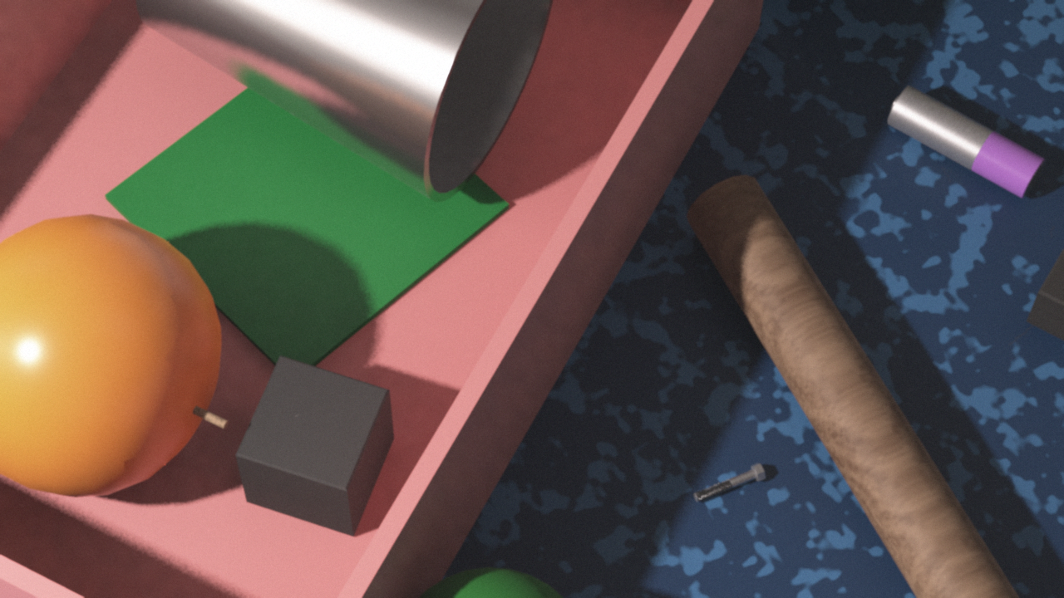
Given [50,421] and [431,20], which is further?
[431,20]

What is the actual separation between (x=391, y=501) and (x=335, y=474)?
0.037 metres

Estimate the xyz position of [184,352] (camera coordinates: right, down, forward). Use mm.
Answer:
(-96, 15, 656)

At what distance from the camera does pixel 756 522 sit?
702 millimetres

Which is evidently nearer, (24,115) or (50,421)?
(50,421)

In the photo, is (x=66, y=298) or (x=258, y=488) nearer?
(x=66, y=298)

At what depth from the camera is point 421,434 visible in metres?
0.712

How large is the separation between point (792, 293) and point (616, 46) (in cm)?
11.9

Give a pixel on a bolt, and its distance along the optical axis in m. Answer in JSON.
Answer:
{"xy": [732, 482], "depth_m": 0.704}

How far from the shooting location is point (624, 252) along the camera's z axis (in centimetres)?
73.9

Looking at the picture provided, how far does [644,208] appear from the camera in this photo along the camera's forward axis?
2.421 feet

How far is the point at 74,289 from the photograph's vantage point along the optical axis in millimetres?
642

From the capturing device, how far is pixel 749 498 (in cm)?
70.6

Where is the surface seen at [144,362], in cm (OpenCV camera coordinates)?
(-10.6, 1.7, 64.5)

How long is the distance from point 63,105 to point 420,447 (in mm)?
169

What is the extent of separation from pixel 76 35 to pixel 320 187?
0.326 feet

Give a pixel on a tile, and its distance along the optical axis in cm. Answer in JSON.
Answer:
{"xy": [295, 226], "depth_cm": 74.3}

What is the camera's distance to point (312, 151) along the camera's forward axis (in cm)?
75.6

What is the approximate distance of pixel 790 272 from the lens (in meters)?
0.714
